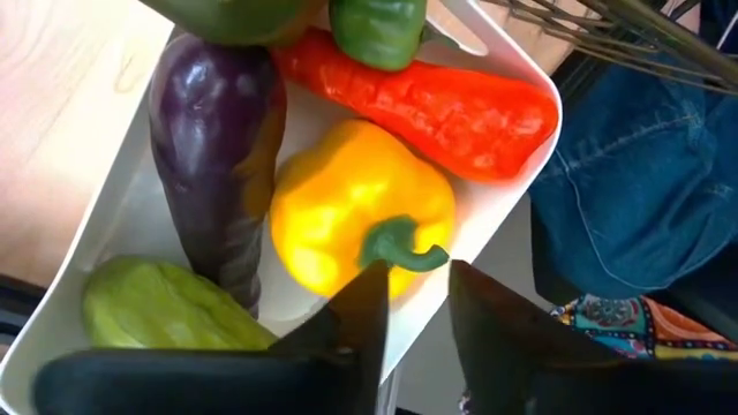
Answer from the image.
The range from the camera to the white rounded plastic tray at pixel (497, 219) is 156 millimeters.
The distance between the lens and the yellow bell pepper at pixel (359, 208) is 135 millimeters.
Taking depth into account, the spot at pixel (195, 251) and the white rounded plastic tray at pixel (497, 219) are 126 millimeters apart.
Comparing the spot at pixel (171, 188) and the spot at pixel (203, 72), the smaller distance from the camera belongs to the spot at pixel (203, 72).
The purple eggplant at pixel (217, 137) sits 115 millimeters from the camera.
